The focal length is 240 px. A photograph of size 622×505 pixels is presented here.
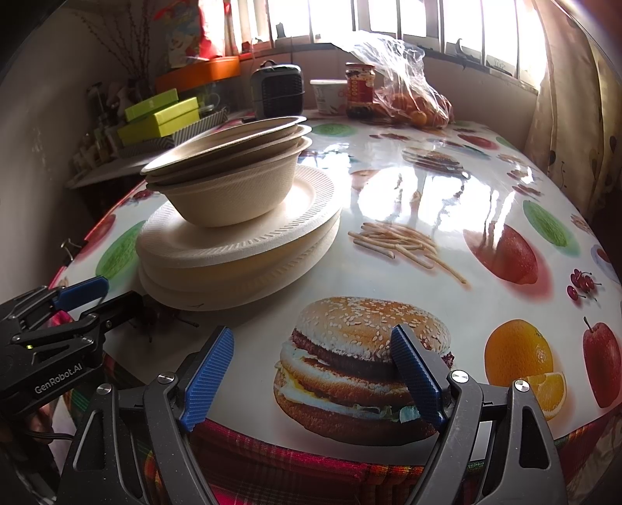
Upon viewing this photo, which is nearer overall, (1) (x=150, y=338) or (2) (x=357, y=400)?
(2) (x=357, y=400)

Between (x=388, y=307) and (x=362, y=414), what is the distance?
2.51 inches

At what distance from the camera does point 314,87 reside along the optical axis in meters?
0.456

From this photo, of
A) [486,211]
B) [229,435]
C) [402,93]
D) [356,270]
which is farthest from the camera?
[402,93]

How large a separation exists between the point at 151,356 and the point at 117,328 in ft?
0.157

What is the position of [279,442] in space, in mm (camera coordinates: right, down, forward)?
(-14, 82, 88)

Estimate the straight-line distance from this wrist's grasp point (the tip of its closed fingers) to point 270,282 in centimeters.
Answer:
3.5

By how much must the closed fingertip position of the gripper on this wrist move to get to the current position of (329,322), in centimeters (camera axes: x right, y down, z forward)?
(0.9, -0.4, 0.1)

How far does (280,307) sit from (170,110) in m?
0.614

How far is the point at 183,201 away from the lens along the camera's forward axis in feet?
0.431

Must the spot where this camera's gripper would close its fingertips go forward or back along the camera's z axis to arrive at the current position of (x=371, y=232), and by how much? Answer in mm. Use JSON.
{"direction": "forward", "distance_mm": 52}

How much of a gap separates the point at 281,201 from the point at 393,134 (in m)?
0.319

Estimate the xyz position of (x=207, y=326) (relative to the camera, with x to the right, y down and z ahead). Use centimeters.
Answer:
(-6.3, 3.8, 13.3)

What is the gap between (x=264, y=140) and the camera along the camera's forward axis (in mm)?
116

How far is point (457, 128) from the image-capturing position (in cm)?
44.9

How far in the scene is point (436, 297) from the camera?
0.135m

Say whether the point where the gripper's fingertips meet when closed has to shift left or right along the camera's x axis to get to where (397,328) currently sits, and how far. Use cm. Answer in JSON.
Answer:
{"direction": "right", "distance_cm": 4.1}

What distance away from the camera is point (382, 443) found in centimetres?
8.3

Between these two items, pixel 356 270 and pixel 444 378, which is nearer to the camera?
pixel 444 378

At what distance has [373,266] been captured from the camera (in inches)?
6.17

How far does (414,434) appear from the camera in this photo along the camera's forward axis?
83 millimetres

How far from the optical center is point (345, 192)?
0.737 ft

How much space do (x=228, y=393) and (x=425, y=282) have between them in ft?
0.444

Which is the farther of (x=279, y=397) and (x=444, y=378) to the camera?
(x=279, y=397)

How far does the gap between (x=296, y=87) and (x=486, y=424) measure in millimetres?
588

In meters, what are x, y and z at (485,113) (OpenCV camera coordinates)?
(0.560, -0.483, 0.494)

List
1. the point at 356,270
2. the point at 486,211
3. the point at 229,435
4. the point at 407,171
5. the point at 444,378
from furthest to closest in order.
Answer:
the point at 407,171 → the point at 486,211 → the point at 356,270 → the point at 229,435 → the point at 444,378
